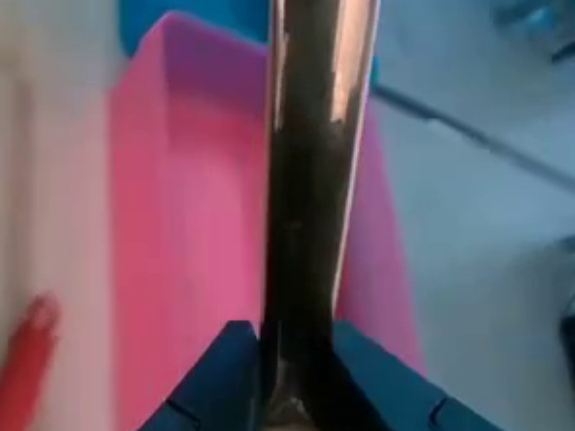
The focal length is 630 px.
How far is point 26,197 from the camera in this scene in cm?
32.4

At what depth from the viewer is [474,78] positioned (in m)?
2.829

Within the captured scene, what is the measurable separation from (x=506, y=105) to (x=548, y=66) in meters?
0.740

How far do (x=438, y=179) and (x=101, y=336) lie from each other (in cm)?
211.6

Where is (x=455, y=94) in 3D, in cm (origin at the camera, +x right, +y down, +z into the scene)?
(67.8, -49.3, 266.3)

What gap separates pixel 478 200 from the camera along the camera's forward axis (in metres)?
2.493

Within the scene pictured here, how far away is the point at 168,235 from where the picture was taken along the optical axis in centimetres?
30.2

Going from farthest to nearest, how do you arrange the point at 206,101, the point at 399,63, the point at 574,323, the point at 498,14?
the point at 498,14
the point at 574,323
the point at 399,63
the point at 206,101

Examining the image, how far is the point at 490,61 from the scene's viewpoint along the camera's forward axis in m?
2.997

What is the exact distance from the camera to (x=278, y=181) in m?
0.083

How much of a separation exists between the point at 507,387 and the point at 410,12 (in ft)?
4.899

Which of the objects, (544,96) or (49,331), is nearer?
(49,331)

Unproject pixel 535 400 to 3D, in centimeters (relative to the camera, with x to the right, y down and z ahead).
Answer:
(88.0, 66.4, 229.2)

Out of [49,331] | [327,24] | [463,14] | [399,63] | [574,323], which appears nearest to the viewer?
[327,24]

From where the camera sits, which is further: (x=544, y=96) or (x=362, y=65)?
(x=544, y=96)

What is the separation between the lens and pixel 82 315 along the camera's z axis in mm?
323

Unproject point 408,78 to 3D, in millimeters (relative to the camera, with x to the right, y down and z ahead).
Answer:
(448, -510, 2435)

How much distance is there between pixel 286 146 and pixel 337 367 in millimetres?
32

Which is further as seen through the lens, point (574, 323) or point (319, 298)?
point (574, 323)

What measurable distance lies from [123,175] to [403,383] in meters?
0.293

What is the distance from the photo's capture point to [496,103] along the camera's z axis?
2.893 meters

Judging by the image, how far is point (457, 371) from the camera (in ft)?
6.656

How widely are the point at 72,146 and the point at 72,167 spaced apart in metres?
0.013
